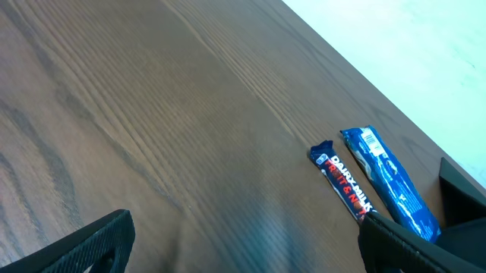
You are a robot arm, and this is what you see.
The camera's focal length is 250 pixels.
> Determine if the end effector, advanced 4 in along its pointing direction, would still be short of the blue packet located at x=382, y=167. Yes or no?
yes
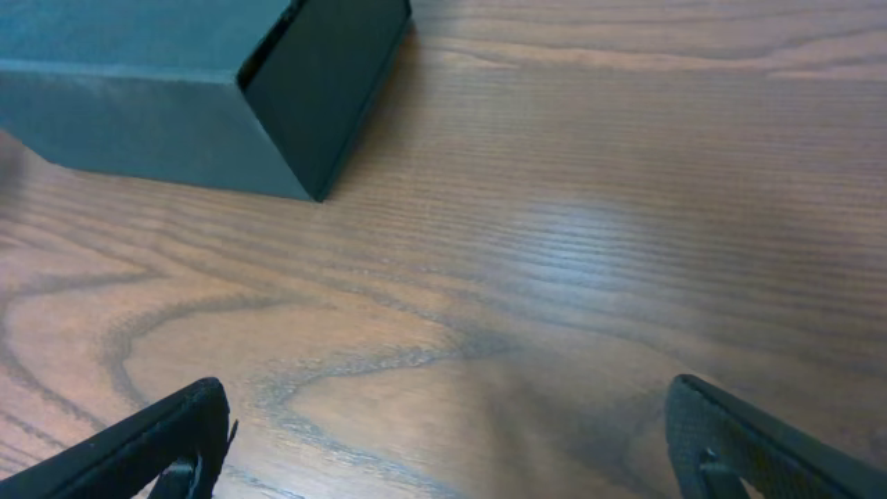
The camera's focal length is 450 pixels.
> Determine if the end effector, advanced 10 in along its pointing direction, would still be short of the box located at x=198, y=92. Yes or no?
no
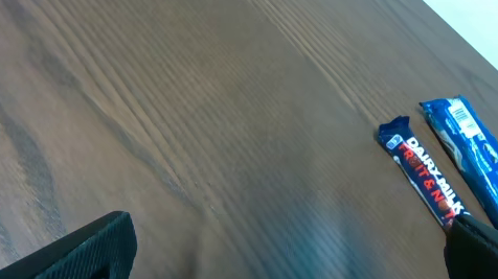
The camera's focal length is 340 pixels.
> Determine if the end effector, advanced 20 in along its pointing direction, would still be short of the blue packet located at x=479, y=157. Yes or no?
no
